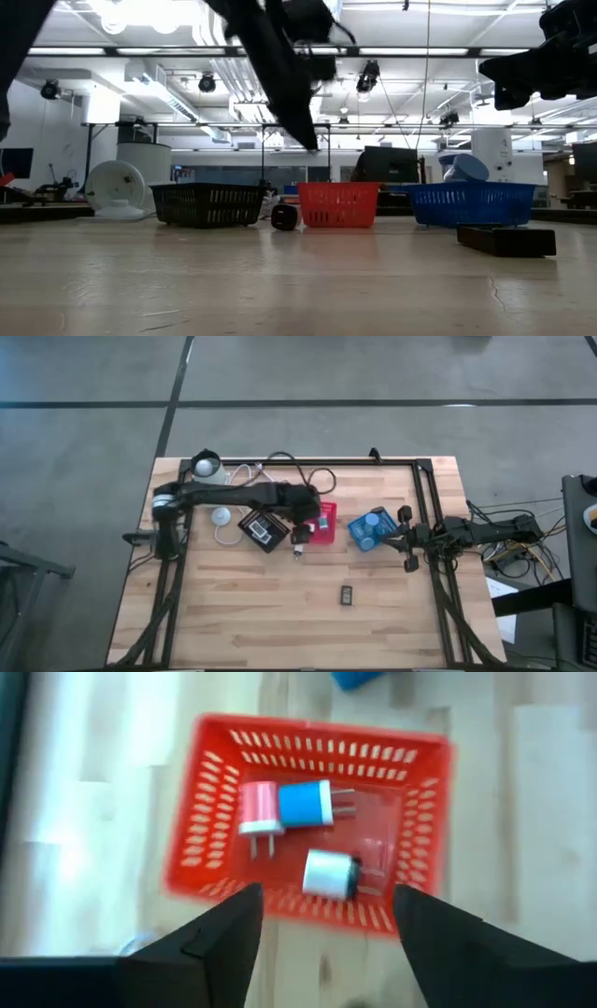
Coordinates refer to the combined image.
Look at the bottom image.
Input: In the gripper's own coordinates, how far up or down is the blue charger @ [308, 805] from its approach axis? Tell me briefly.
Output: Just 1.1 centimeters up.
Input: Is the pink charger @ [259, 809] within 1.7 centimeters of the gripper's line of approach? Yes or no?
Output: No.
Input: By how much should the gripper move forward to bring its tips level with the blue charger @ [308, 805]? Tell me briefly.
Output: About 9.8 centimeters, forward only.
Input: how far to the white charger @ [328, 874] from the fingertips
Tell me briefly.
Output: 8.2 centimeters.
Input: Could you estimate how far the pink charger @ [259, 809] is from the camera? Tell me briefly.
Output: 20.2 centimeters.
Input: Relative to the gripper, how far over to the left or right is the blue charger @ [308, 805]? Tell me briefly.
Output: Around 0.6 centimeters to the left.
